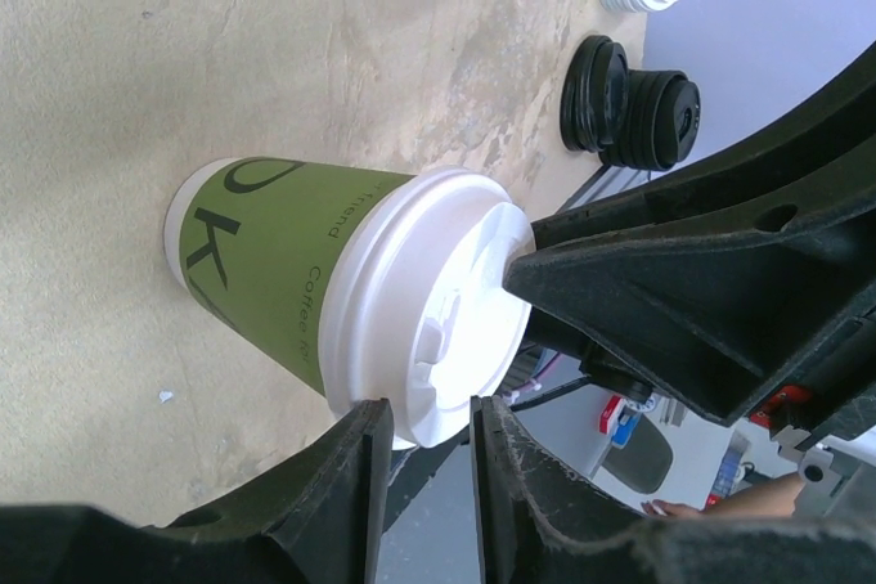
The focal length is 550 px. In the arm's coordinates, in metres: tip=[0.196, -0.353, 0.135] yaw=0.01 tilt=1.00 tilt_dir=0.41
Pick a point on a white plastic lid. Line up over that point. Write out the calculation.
White plastic lid: at (423, 322)
Spot straight below the gripper: (241, 321)
Error right in the image ≈ 0.001 m
Error up in the image ≈ 0.025 m
Image right, in the arm's axes = (cos(yaw), sin(yaw)) = (cos(0.01), sin(0.01)) = (1.000, 0.010)
Image up, in the arm's axes = (-sin(yaw), cos(yaw)) = (-0.010, 1.000)
Move = error right × image right + error up × image up = 0.001 × (1.000, 0.010) + 0.025 × (-0.010, 1.000) = (0.001, 0.025) m
New position = tip + move = (0.196, -0.353) + (0.001, 0.025) = (0.197, -0.328) m
Distance to move = √(0.001² + 0.025²) = 0.025 m
Lined up to begin with (within 0.02 m)? 0.025 ≥ 0.02, so no
